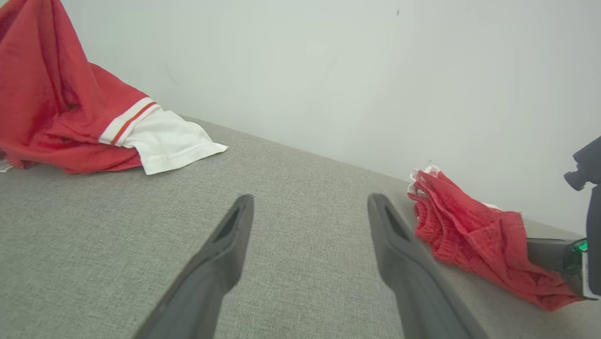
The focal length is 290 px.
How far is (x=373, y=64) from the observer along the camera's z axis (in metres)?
0.563

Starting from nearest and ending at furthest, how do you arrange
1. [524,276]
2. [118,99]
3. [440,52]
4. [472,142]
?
[524,276] < [118,99] < [440,52] < [472,142]

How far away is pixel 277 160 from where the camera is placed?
40.6cm

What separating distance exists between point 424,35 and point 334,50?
0.167m

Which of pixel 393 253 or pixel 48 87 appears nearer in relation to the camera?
pixel 393 253

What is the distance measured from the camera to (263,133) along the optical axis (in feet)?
2.083

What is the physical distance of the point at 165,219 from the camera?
0.248m

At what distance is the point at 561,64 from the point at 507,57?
109 mm

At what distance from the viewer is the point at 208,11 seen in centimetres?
55.4

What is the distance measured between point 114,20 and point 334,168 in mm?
528

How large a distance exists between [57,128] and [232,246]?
0.919ft

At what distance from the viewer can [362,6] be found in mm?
528

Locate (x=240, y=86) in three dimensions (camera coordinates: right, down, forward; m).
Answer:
(-0.123, -0.170, 0.601)

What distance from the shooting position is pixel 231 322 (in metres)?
0.185

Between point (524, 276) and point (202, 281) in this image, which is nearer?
point (202, 281)

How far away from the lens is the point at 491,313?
241 mm

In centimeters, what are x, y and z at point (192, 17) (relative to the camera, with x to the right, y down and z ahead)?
(-20.5, -28.7, 56.1)

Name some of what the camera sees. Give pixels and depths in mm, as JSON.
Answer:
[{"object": "garment", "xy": [477, 242], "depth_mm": 270}]
